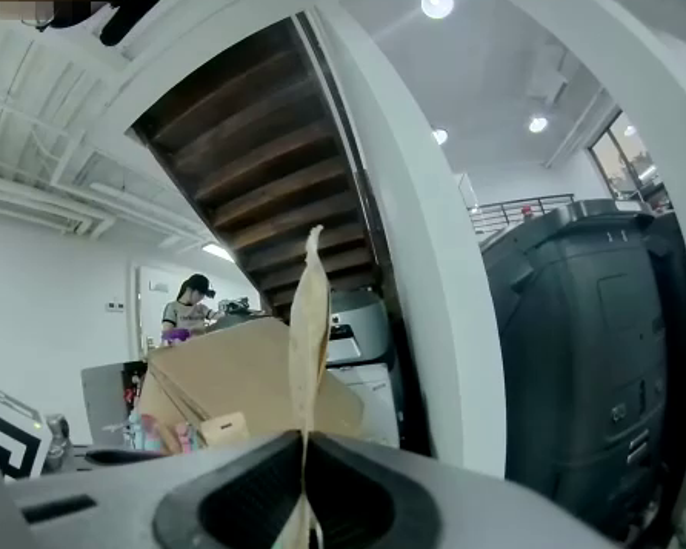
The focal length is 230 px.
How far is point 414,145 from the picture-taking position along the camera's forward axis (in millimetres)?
538

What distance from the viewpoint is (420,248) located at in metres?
0.623

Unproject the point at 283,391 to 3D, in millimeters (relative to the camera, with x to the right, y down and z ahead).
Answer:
(-115, 231, 412)

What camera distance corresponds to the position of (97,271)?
1.643 m

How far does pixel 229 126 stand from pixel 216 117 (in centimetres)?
12.6

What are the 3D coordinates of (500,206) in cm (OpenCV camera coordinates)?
(393.4, -179.4, 544.6)

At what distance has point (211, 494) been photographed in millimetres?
42

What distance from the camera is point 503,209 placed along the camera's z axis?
5395 millimetres

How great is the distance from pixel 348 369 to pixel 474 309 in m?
0.615

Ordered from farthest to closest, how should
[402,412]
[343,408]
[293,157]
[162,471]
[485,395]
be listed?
[293,157], [402,412], [343,408], [485,395], [162,471]

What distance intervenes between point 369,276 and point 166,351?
6.839 ft

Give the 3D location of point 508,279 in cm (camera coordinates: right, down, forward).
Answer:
(42.6, -0.3, 55.3)

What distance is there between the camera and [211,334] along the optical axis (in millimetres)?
426

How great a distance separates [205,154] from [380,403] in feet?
6.080

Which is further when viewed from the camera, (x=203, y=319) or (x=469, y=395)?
(x=203, y=319)

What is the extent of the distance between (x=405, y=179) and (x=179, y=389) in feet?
2.151

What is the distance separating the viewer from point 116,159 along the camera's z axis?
1216mm

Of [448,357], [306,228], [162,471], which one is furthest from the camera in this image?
[306,228]

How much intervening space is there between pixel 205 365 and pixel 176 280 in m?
2.925

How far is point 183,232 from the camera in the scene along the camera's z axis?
7.489ft

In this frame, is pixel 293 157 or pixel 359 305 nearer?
pixel 359 305

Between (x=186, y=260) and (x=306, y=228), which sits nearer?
(x=306, y=228)

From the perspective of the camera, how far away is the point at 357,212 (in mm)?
1841
